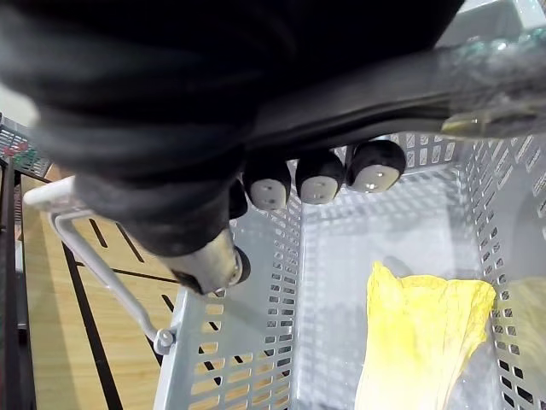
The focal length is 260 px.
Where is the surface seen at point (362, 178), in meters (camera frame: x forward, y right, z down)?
(0.090, 0.033, -0.013)

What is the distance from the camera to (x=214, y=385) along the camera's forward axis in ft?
0.669

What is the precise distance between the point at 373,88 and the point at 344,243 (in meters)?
0.296

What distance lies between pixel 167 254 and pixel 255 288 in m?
0.204

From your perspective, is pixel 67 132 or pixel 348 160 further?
pixel 348 160

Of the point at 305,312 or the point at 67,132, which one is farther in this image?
the point at 305,312

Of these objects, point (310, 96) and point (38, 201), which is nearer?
point (310, 96)

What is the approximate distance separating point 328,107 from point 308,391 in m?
0.339

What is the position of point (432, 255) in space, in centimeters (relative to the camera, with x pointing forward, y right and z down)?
(28.4, 18.4, 4.5)

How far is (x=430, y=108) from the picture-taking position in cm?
6.2

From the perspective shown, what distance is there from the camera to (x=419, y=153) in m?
0.299

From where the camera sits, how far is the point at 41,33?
1.51 inches

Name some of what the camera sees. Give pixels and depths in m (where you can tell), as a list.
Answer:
- yellow leafy vegetable [417, 333]
- grey perforated basket [255, 342]: 0.261 m

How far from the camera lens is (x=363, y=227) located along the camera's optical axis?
0.333 m

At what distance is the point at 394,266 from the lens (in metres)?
0.300

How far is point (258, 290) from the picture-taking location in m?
0.274

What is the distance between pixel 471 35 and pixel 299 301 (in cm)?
30.9

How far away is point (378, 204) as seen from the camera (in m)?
0.332
